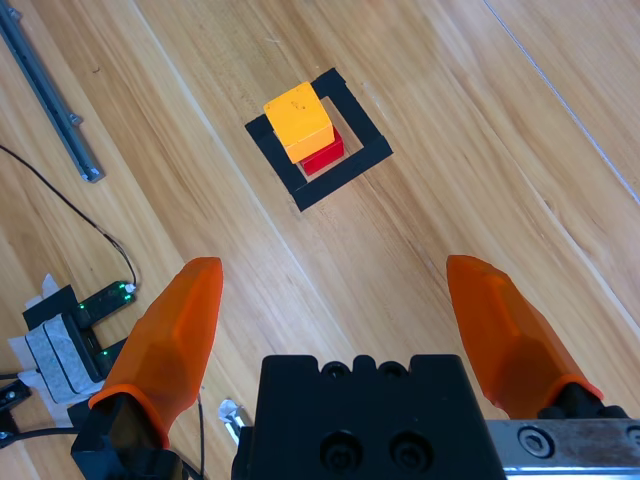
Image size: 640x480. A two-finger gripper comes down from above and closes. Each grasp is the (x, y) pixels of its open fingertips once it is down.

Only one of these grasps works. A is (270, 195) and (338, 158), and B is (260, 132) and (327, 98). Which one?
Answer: B

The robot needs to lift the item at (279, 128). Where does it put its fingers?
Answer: [[269, 149], [336, 113]]

